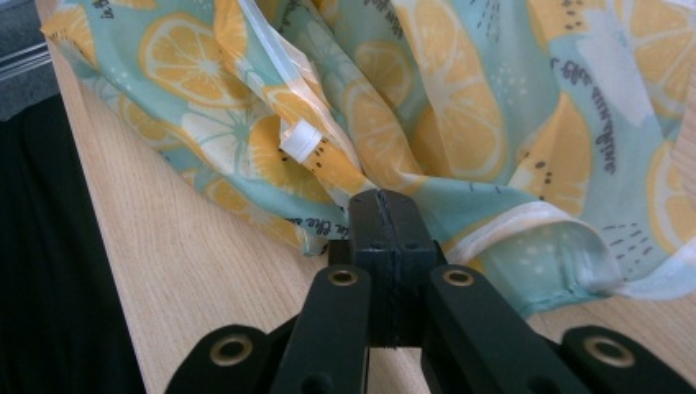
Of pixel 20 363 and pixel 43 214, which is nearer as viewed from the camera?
pixel 20 363

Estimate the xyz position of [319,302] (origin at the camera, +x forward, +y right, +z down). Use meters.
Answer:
(0.064, -0.005, 0.019)

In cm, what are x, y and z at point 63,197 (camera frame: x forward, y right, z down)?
(21.8, -17.5, 0.1)

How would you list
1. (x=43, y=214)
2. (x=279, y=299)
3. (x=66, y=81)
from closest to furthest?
(x=279, y=299)
(x=66, y=81)
(x=43, y=214)

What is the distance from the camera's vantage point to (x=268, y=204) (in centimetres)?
13.6

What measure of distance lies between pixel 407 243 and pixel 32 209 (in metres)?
0.244

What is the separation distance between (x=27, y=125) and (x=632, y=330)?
34.9 cm

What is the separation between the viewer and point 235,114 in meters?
0.146

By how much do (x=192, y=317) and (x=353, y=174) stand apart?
80 mm

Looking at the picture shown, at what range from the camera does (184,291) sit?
136 millimetres

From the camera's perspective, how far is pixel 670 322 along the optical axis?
12.2 centimetres

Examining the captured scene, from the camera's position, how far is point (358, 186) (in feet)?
0.383

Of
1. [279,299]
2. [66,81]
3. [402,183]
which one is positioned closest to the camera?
[402,183]

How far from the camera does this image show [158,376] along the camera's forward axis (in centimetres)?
12.3

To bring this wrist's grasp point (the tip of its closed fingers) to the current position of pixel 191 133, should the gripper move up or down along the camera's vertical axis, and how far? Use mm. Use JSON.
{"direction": "up", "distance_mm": 31}

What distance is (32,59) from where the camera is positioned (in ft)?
3.290

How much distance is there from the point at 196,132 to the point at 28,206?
0.512 feet

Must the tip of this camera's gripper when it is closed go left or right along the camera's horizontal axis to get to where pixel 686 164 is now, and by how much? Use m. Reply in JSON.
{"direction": "right", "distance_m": 0.133}

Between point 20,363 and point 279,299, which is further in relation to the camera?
point 20,363

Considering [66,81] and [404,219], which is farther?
[66,81]

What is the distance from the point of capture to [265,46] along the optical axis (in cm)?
13.4

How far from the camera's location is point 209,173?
0.144 meters

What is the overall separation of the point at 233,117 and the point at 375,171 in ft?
0.212

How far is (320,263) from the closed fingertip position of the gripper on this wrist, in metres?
0.034

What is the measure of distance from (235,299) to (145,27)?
0.383ft

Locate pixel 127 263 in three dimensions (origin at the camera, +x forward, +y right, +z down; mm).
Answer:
(141, -87, 27)

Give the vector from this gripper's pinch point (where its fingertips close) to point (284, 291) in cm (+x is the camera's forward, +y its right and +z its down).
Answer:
(2.3, -3.3, 2.9)
